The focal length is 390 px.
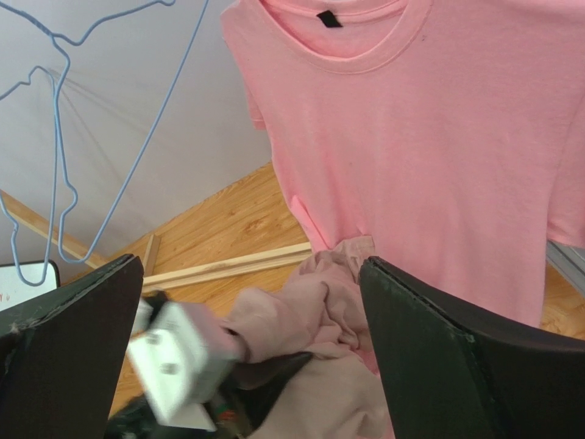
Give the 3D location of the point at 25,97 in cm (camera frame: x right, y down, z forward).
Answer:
(-45.8, -20.9, 62.3)

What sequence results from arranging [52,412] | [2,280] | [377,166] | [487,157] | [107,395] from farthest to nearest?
[2,280], [377,166], [487,157], [107,395], [52,412]

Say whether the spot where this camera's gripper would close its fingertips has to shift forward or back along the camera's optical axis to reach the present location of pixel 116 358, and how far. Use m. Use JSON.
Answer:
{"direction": "back", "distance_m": 0.028}

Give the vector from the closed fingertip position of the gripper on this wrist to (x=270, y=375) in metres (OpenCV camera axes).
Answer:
(0.002, 0.095, 0.131)

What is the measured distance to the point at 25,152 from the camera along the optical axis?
687 millimetres

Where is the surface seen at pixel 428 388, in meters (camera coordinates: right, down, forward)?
(0.031, 0.040, 0.095)

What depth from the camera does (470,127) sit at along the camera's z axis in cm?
33.5

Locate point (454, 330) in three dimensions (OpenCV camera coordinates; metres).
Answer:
(0.033, 0.023, 0.083)

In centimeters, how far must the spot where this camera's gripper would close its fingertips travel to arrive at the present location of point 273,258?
55.1

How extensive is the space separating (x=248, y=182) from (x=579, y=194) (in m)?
0.633

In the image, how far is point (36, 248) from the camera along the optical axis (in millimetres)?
844

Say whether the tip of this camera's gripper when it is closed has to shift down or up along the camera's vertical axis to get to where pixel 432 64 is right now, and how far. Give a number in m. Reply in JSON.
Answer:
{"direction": "up", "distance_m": 0.137}

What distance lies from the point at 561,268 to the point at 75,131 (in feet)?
2.588

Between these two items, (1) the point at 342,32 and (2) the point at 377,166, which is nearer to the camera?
(1) the point at 342,32

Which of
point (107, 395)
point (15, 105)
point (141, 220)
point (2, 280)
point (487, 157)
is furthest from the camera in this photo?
point (141, 220)

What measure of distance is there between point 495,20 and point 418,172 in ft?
0.512

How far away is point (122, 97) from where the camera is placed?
0.677 m

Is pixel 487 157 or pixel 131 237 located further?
pixel 131 237

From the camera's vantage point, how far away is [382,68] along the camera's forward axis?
34.8cm

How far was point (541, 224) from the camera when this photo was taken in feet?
1.131

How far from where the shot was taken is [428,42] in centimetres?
30.7

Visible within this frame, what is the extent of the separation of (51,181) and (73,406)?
0.794 metres

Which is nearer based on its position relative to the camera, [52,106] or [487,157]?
[487,157]

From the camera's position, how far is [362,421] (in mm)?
331

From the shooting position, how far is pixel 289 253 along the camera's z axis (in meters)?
0.664

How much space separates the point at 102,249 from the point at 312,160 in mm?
635

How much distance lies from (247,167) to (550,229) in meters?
0.621
